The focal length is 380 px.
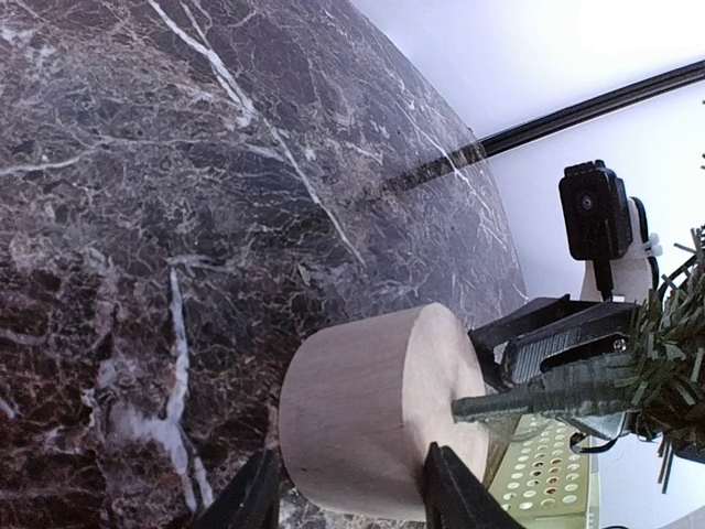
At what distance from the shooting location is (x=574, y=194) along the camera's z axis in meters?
0.183

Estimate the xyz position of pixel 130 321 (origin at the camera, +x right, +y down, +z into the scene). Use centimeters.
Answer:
(-5.6, 1.5, 8.9)

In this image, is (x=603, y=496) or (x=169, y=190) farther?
(x=603, y=496)

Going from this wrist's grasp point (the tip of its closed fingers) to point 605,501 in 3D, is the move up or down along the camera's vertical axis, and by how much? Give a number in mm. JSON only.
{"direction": "down", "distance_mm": 407}

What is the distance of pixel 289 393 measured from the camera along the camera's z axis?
0.121 m

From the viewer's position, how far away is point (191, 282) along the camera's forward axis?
108mm

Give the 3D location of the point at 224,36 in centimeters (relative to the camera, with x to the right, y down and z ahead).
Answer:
(-5.6, -10.7, 14.9)

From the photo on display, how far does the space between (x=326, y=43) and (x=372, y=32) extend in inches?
5.25

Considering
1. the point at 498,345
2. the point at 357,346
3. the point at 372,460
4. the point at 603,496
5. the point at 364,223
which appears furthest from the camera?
the point at 603,496

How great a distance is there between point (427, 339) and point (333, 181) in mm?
101

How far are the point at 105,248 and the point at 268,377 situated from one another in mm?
67

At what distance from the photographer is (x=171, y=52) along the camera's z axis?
0.121 m

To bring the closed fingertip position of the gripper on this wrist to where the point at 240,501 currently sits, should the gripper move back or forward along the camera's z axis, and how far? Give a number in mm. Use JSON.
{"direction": "back", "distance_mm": 25}

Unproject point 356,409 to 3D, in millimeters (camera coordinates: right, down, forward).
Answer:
(4, 41, 104)

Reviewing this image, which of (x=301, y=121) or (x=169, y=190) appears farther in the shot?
(x=301, y=121)

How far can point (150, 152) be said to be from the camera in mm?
106

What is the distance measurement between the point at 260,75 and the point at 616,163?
2.339 ft

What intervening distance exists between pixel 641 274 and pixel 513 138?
0.610 m

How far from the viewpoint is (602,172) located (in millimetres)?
164

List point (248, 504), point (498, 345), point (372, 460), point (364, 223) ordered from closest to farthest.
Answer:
point (248, 504) < point (372, 460) < point (498, 345) < point (364, 223)

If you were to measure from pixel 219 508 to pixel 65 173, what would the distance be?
9.1cm

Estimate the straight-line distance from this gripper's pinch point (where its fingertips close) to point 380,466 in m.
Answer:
0.009

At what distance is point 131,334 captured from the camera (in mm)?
88

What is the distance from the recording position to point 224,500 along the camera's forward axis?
6.6 centimetres

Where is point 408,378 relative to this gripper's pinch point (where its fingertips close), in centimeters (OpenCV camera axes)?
(1.6, -2.2, 1.1)

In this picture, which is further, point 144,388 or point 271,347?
point 271,347

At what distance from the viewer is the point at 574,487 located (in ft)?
0.662
